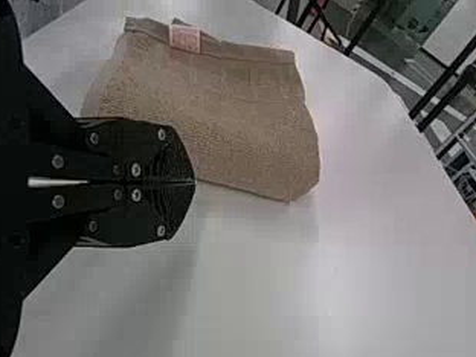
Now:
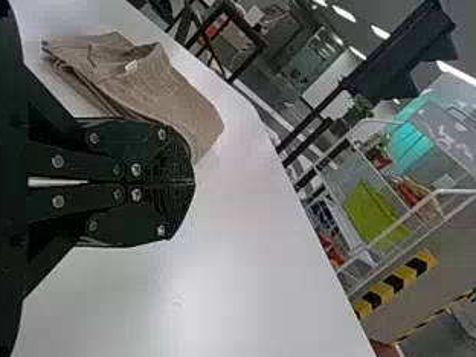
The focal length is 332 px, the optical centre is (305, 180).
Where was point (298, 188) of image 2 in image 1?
[439, 161]
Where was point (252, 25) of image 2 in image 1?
out of view
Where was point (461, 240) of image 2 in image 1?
out of view
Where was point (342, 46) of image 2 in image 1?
out of view
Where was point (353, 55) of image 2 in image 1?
out of view
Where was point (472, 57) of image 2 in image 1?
out of view
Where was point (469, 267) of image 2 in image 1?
out of view
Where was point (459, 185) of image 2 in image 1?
out of view
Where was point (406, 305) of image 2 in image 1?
out of view
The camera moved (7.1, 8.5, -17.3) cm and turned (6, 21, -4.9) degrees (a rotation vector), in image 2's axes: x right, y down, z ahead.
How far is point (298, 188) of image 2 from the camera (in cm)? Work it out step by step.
Match in image 1: (439, 161)
Lens distortion: small
With the camera's turn undone = (439, 161) rotated by (-6, -21, 4.9) degrees = (310, 202)
Shift in y = 202 - 188 = 14 px
Pixels from centre = 202 - 180 = 22 px
Depth = (focal length * move down - pixels from centre * move ahead) / shift = (332 * 8.5 - 22 * (-17.3)) / 14 = (2822 - (-380.6)) / 14 = 3202.6 / 14 = 228.8 cm
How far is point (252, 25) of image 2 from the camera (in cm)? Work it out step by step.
Match in image 1: out of view, so can't triangulate
Depth by eye ~ 196.0 cm
